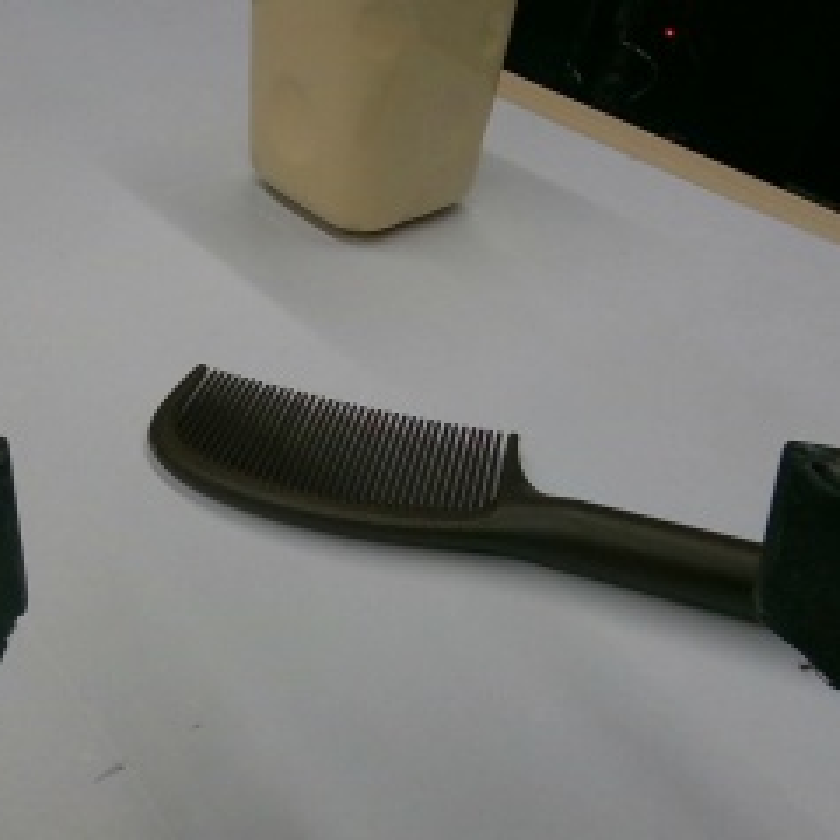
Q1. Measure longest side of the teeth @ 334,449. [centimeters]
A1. I'd guess 9.2 cm.

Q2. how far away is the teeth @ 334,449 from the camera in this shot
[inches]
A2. I'd estimate 8.7 in.

